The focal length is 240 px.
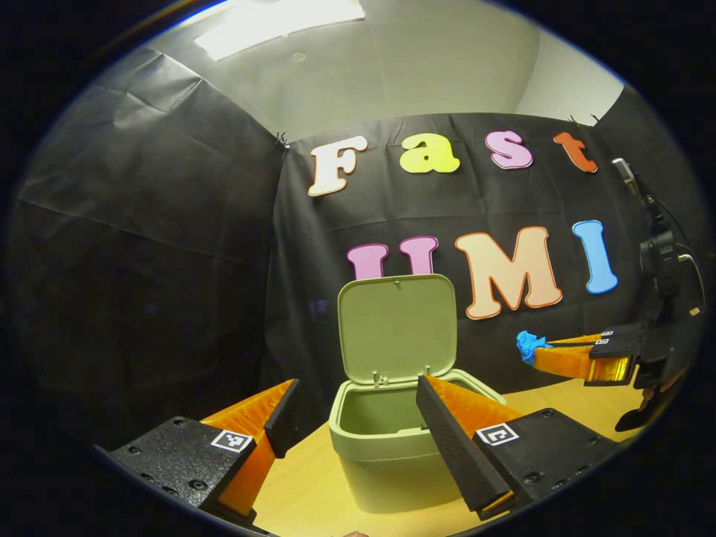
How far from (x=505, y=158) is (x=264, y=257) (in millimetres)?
1033

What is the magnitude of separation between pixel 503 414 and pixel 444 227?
728 millimetres

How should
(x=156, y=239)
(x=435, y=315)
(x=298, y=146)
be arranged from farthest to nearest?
1. (x=298, y=146)
2. (x=156, y=239)
3. (x=435, y=315)

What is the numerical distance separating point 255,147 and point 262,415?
3.257 feet

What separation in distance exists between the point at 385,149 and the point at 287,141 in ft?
1.790

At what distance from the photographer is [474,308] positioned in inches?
26.34

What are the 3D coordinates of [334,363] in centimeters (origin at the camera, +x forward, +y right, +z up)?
(80.6, -8.6, -39.5)

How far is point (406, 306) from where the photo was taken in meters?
0.366

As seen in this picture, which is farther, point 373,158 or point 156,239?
point 373,158

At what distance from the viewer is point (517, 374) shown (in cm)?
59.1

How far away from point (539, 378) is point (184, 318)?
3.657 ft

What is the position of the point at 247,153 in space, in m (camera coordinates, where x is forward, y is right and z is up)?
(0.729, -0.411, 0.494)

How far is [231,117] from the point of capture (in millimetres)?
604

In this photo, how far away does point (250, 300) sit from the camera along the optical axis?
2.481 ft

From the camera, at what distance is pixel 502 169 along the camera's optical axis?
698 millimetres

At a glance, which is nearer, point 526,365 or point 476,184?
point 526,365

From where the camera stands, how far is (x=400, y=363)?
1.192 feet

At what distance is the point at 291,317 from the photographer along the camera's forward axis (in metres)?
0.876

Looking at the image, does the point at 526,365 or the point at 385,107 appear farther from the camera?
the point at 385,107

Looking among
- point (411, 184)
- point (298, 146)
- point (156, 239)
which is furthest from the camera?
point (298, 146)

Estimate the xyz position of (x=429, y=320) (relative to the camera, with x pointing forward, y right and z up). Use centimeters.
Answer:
(36.5, 11.5, -9.5)

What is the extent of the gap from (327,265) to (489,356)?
2.190ft

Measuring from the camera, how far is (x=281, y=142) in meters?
0.949
